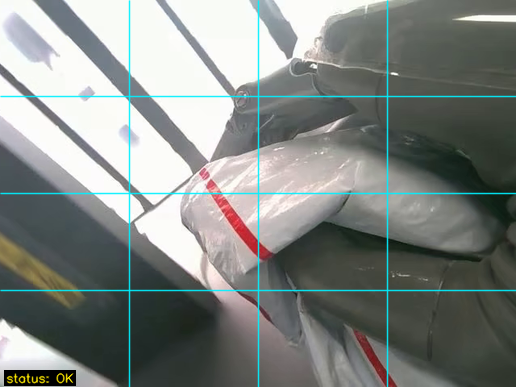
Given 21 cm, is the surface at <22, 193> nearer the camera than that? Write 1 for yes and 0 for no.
0

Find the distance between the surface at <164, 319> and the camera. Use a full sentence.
The range from the camera to the surface at <164, 319> is 39.8 cm.

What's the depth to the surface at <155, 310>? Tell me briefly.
The surface at <155, 310> sits 39.0 cm from the camera.

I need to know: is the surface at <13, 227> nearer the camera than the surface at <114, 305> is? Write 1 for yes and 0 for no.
1

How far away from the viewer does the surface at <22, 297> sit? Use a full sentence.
The range from the camera to the surface at <22, 297> is 35.4 cm.

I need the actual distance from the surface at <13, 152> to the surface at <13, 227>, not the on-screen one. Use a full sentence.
The distance separating the surface at <13, 152> and the surface at <13, 227> is roughly 7.4 cm.

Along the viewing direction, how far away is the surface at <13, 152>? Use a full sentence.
The estimated depth of the surface at <13, 152> from the camera is 29.0 cm.

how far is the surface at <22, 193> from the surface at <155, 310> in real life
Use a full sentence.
The vector from the surface at <155, 310> to the surface at <22, 193> has a length of 18.0 cm.

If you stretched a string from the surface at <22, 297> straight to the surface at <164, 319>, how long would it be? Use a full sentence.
The Euclidean distance from the surface at <22, 297> to the surface at <164, 319> measures 14.3 cm.

